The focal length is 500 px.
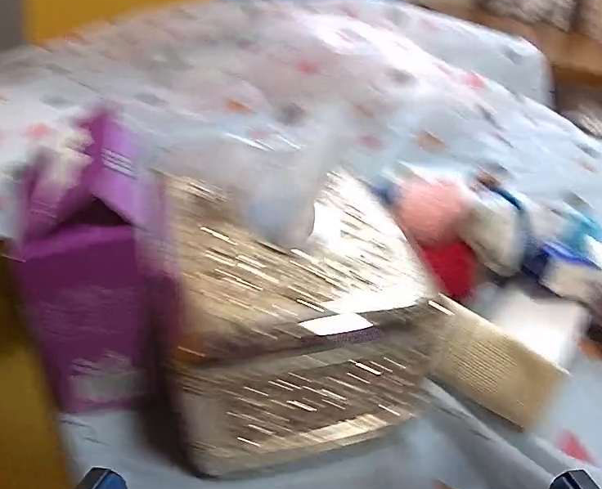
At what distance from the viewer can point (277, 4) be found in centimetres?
81.6

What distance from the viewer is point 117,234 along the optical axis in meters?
0.19

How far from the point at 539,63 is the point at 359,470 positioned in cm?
83.2

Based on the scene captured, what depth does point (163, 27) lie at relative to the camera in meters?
0.83

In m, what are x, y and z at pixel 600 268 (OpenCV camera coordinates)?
(0.217, 0.011, 0.319)

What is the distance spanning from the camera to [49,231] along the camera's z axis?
18.7 cm

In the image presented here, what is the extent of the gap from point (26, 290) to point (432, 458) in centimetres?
21.3

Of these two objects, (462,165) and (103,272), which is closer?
(103,272)

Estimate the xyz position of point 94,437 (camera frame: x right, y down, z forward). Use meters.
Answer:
(-0.114, 0.100, 0.241)

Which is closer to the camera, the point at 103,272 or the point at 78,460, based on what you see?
the point at 103,272

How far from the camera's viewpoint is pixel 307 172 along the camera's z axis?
19.7 centimetres

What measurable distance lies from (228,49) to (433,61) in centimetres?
30.6

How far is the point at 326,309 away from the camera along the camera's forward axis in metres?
0.19

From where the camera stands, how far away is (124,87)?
69.6cm

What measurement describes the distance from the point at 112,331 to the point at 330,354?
104mm

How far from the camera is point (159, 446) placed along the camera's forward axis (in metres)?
0.24

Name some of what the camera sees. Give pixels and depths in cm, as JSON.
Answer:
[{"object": "tissue box", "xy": [292, 342], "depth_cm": 17.6}]

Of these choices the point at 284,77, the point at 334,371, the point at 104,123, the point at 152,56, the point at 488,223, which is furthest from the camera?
the point at 152,56
